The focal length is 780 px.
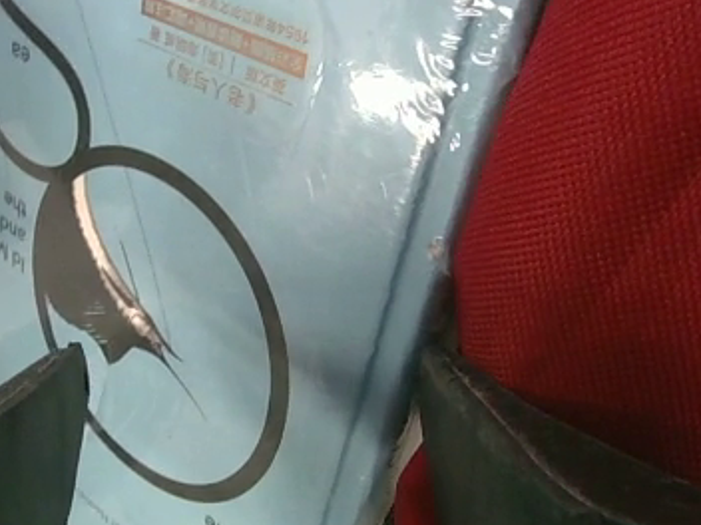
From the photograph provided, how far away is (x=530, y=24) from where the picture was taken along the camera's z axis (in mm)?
121

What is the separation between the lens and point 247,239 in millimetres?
158

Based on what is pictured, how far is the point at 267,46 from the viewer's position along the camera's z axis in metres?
0.141

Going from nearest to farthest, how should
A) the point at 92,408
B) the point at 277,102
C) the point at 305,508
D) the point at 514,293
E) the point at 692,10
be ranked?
the point at 692,10 → the point at 514,293 → the point at 277,102 → the point at 305,508 → the point at 92,408

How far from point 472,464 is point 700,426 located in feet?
0.101

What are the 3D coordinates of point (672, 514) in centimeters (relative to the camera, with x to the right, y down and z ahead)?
(2.9, 2.3, 7.3)

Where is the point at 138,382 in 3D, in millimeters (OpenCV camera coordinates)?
(-54, 31, 195)

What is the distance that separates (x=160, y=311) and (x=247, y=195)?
0.144ft

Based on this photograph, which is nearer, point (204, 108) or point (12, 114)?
point (204, 108)

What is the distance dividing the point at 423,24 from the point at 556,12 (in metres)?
0.020

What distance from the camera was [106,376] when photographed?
20.3 centimetres

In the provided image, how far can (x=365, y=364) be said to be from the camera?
0.150 m

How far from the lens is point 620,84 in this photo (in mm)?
108

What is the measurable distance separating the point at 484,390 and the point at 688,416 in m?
0.027

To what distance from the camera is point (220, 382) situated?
17.6 centimetres

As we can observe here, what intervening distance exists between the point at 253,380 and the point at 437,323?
0.048 meters

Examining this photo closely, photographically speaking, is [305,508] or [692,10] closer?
[692,10]

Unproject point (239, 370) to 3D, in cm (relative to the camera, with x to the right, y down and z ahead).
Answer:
(-2.5, 2.4, 17.1)

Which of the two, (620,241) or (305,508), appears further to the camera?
(305,508)

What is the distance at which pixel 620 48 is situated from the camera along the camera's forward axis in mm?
108

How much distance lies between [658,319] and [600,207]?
1.7 cm

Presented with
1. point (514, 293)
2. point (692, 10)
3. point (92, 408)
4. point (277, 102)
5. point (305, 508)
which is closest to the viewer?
point (692, 10)

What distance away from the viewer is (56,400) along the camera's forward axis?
0.125m
